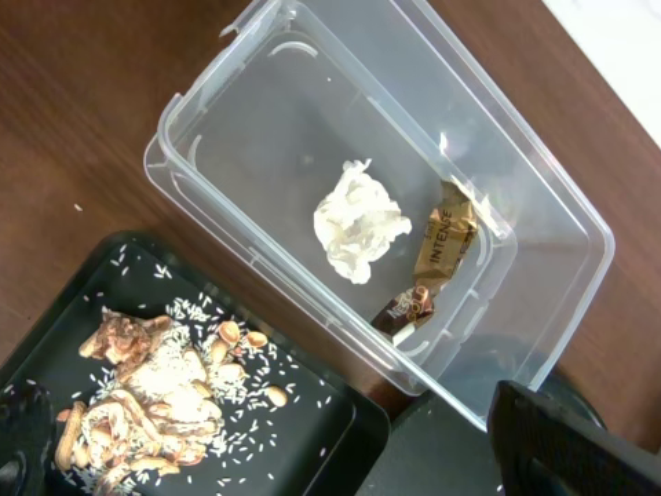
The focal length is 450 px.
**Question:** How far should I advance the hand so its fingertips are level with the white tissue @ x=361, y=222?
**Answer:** 25.1 cm

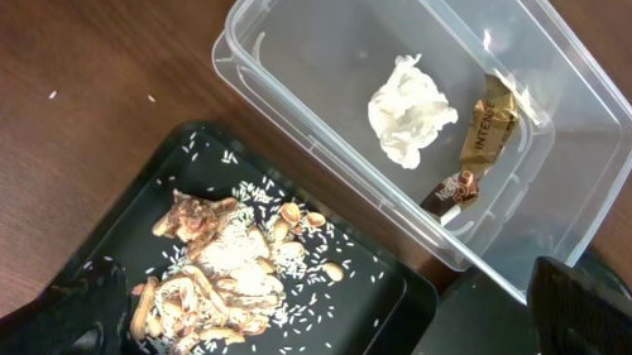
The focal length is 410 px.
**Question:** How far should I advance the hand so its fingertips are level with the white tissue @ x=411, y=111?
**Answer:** 25.0 cm

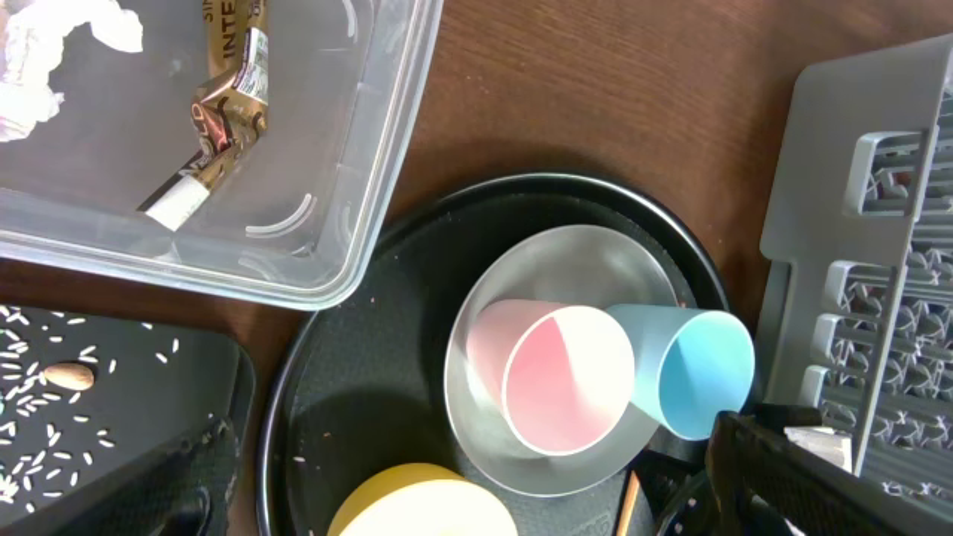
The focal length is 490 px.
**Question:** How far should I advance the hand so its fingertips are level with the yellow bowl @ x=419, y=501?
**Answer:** 11.1 cm

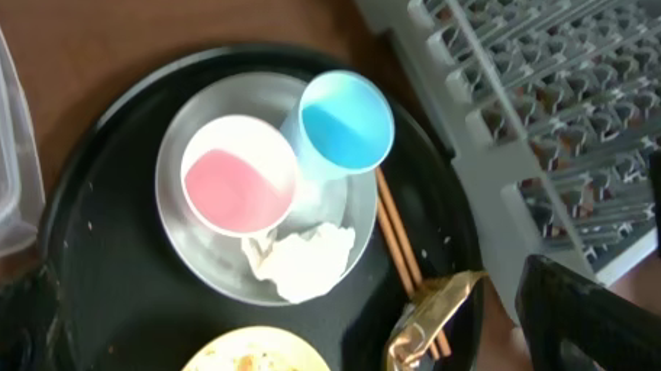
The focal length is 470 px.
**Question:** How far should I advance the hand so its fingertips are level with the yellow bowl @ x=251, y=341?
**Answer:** 14.3 cm

